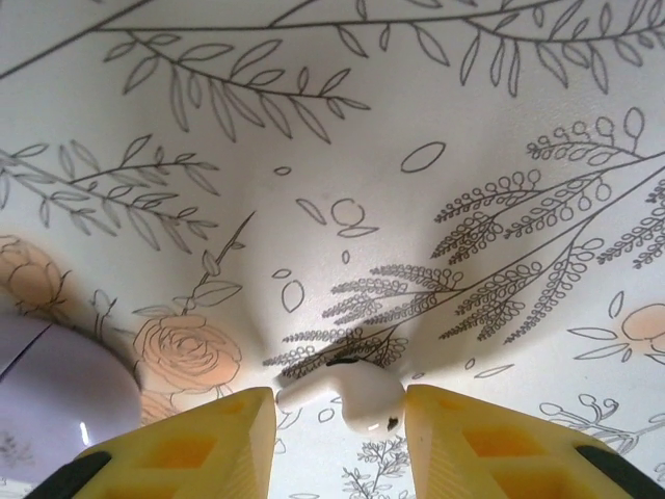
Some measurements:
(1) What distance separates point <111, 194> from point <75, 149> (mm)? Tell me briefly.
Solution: 10 mm
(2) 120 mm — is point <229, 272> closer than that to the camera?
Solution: yes
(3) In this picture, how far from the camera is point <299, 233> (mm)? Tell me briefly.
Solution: Looks like 78 mm.
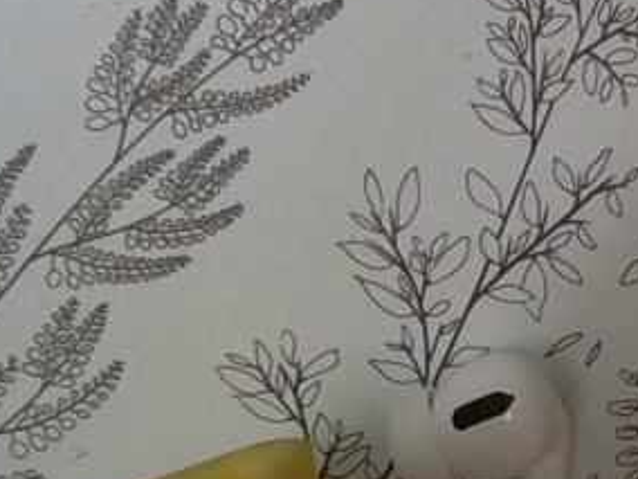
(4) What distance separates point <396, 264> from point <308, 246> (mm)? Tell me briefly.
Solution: 12 mm
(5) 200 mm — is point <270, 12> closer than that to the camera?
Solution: yes
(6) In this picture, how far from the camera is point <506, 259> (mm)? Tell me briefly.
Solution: Looks like 115 mm.
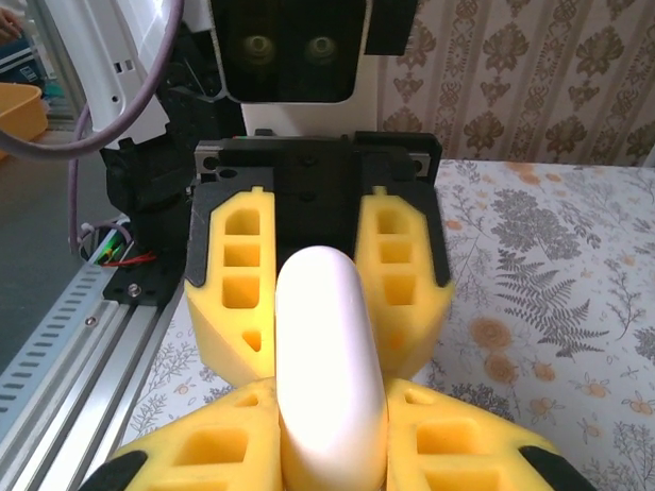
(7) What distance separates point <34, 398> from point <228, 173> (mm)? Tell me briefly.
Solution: 336 mm
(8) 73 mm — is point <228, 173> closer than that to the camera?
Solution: no
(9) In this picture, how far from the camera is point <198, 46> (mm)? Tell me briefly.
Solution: Looks like 246 mm.
